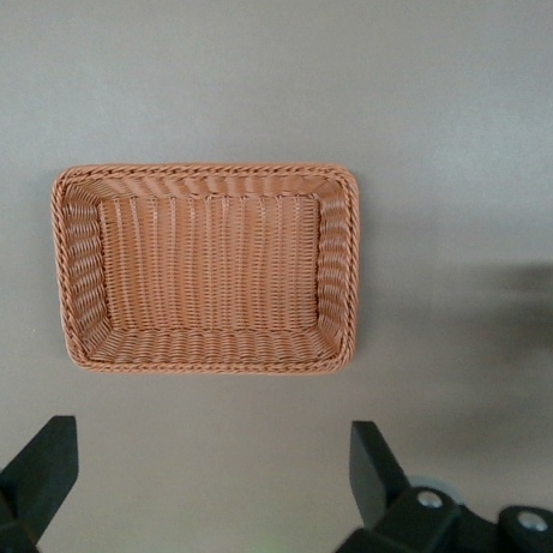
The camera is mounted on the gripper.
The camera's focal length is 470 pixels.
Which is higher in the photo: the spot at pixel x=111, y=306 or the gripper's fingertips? the spot at pixel x=111, y=306
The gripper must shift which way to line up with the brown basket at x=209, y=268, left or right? left
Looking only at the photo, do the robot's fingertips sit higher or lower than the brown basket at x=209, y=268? lower
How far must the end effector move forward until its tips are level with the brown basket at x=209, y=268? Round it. 43 centimeters
